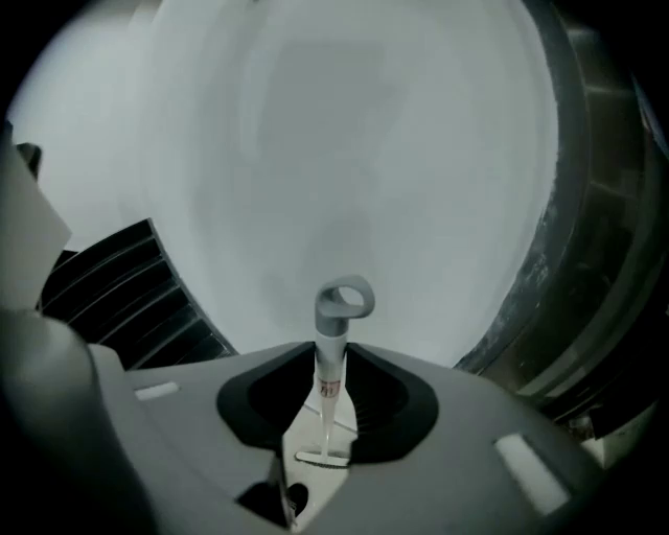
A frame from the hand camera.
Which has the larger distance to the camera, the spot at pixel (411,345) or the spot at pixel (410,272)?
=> spot at pixel (411,345)
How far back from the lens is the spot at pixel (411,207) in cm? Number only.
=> 11.2
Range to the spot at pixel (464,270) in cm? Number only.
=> 11.0
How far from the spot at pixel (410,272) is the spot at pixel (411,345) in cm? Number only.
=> 10.2
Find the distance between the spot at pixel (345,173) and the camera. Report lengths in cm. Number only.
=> 12.4
